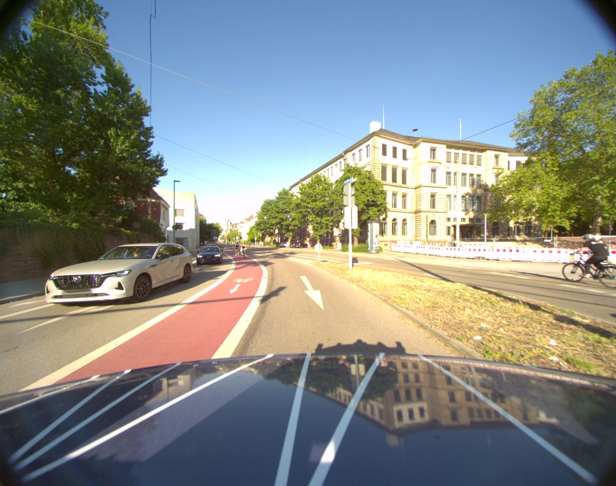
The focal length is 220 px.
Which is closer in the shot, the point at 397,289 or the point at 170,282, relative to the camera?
the point at 397,289

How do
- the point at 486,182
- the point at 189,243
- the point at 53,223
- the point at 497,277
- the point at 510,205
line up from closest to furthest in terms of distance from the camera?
the point at 497,277
the point at 53,223
the point at 510,205
the point at 486,182
the point at 189,243

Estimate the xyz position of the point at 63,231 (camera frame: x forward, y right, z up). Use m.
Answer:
(10.85, -12.34, 0.68)

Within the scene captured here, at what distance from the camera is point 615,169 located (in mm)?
18774

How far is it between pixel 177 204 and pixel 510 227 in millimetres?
73863

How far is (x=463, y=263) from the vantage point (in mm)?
16761

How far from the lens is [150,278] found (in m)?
6.47

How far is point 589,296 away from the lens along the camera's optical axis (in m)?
6.39

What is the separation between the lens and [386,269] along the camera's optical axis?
12735 mm

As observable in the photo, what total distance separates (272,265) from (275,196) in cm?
4510

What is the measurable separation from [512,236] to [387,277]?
174ft

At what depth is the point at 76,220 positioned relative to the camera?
40.0 feet

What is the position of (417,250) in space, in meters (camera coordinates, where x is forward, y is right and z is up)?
(26.90, 13.44, -0.58)

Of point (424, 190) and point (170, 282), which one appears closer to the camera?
point (170, 282)

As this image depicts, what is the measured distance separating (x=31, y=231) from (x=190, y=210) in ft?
155

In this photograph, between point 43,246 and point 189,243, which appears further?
point 189,243

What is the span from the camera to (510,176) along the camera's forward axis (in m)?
25.6

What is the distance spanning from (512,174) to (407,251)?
14428 millimetres

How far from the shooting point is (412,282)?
7.88m

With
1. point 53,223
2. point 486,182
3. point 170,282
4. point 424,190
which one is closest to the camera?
point 170,282

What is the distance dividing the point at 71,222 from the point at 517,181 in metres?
39.7

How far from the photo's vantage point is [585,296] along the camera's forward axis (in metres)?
6.44

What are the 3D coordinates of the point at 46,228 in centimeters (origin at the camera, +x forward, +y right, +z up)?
(1010, -1228, 79)
